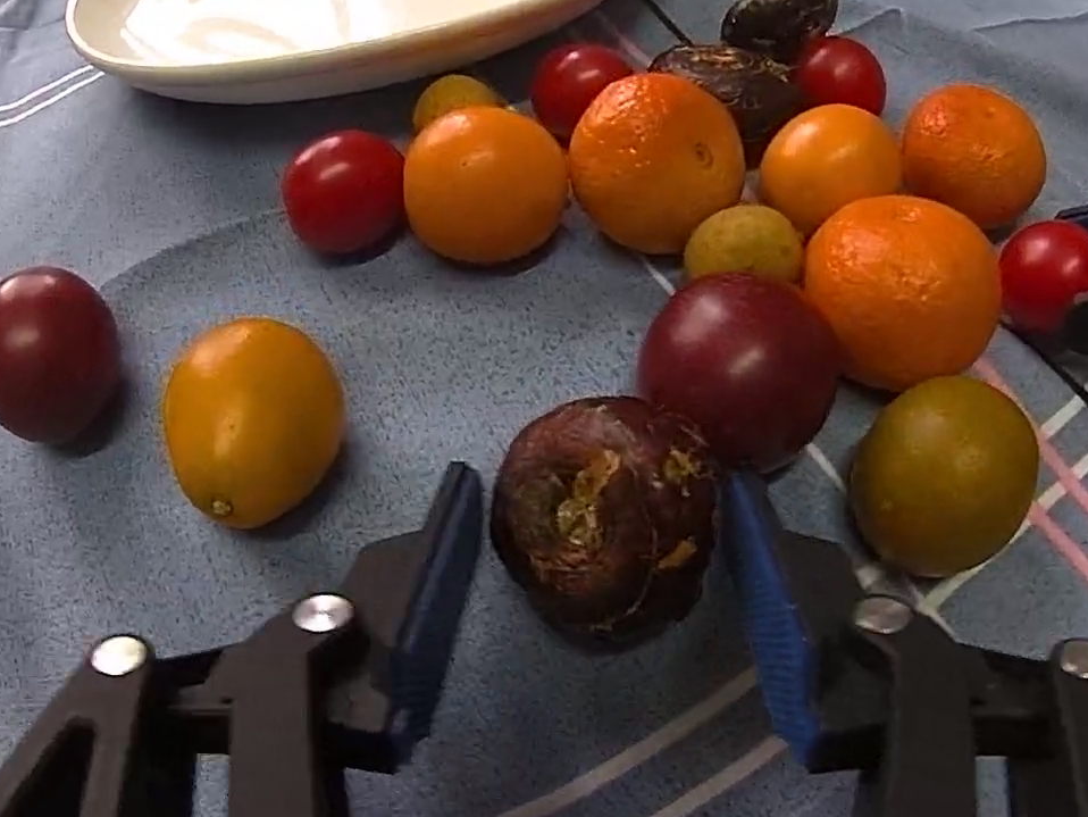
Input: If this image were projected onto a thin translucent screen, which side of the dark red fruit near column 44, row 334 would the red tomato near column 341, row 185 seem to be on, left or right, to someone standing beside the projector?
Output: right
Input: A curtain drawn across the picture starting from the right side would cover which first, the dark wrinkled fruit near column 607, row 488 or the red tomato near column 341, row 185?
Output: the dark wrinkled fruit
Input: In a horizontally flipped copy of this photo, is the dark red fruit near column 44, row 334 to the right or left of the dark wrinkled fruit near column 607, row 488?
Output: right
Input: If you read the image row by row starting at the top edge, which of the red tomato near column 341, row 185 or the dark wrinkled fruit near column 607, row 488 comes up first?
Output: the red tomato
